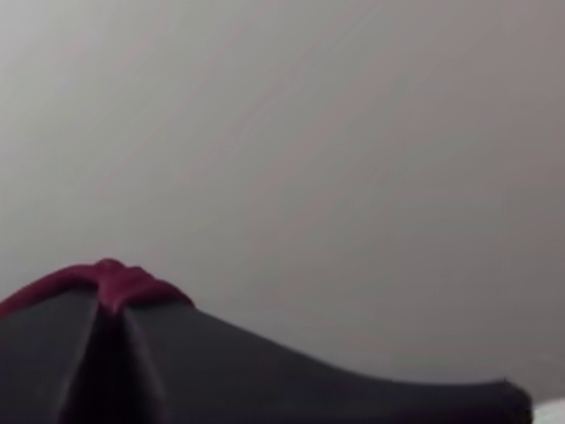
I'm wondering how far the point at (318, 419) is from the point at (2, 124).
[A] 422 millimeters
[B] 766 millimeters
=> B
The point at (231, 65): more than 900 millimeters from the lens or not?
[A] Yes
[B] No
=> B
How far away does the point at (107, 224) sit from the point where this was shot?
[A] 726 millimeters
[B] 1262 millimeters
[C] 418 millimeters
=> A
